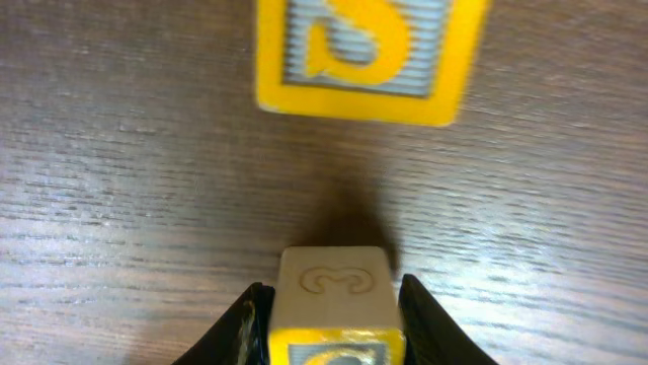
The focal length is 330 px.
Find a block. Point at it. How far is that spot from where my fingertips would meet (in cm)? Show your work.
Where the fingertips would meet: at (321, 299), depth ≈ 9.5 cm
Block: at (336, 323), depth ≈ 7.0 cm
Forward = object depth - fingertip depth = 7.0 - 9.5 = -2.5 cm
Right of the fingertips ≈ 0.4 cm
Down from the fingertips ≈ -0.4 cm
Straight-line distance = sqrt(forward^2 + right^2 + down^2) = sqrt((-2.5)^2 + 0.4^2 + (-0.4)^2) = 2.6 cm
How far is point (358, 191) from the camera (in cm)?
9.1
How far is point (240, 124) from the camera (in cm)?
8.4
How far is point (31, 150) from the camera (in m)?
0.09
